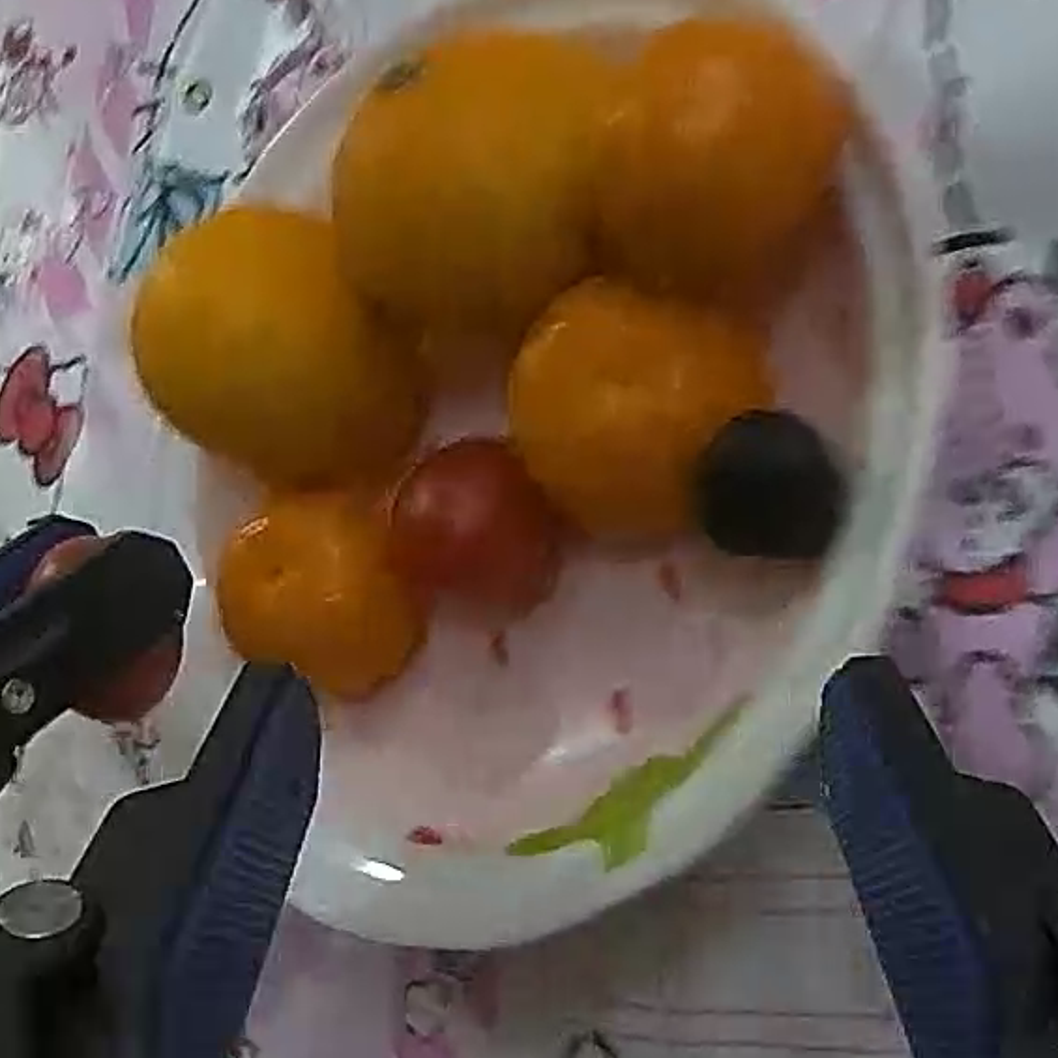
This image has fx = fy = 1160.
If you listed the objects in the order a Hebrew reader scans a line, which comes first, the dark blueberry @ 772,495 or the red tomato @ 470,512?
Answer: The dark blueberry
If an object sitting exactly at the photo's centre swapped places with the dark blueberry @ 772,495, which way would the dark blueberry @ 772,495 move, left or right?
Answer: Left
